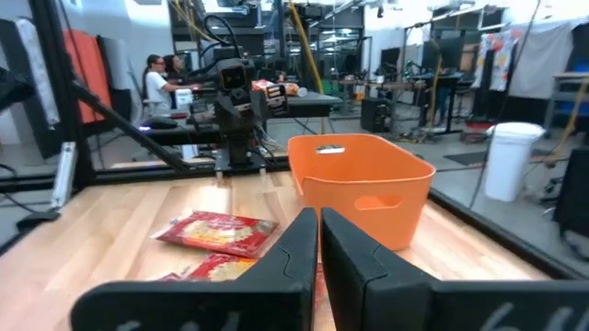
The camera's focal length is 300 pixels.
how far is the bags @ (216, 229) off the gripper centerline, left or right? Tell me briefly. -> About 133 mm to the left, I think.
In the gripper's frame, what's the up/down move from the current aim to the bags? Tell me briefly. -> It's 202 mm down.
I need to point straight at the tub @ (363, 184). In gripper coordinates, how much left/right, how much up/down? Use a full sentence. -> Move the gripper 74 mm to the right and 92 mm down.
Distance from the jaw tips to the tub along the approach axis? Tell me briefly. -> Roughly 240 mm ahead of the tips.
